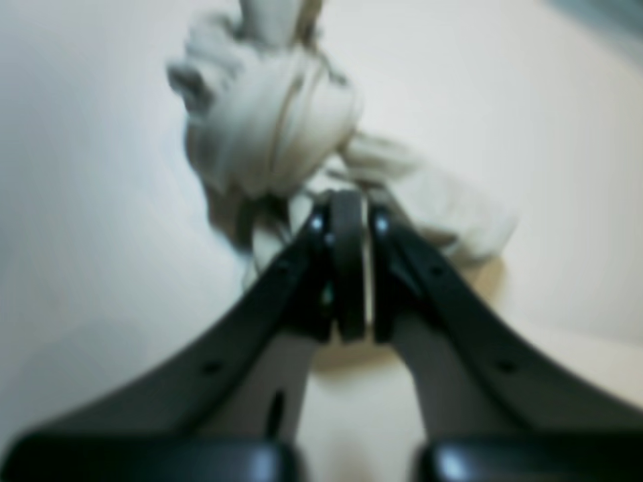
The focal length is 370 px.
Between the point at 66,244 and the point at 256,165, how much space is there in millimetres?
130

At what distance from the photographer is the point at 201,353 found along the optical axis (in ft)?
0.21

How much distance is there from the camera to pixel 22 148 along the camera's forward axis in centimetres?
24.0

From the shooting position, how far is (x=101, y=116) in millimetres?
252

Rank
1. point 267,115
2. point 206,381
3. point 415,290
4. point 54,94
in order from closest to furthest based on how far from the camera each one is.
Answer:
point 206,381, point 415,290, point 267,115, point 54,94

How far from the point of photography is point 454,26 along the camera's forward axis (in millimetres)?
322

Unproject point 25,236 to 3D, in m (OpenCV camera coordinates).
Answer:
(-0.166, -0.002, 0.226)

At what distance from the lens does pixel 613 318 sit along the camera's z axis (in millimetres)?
257

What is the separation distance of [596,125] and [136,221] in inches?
15.13

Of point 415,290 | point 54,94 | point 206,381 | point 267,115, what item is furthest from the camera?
point 54,94

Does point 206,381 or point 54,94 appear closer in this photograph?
point 206,381

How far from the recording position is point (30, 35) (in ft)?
0.86

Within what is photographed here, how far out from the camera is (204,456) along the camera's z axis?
38mm

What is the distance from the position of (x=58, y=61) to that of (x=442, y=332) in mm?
305

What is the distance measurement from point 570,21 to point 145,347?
47.5cm

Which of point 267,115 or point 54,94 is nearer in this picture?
point 267,115

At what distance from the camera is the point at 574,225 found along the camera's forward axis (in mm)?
276

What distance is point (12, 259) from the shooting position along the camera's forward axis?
222 millimetres

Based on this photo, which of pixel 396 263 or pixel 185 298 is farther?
pixel 185 298

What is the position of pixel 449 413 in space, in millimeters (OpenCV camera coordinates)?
(24, 33, 67)

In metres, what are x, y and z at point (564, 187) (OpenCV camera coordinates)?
(0.204, -0.045, 0.286)

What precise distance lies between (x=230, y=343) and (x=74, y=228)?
0.685ft

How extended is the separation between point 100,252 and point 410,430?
8.34 inches
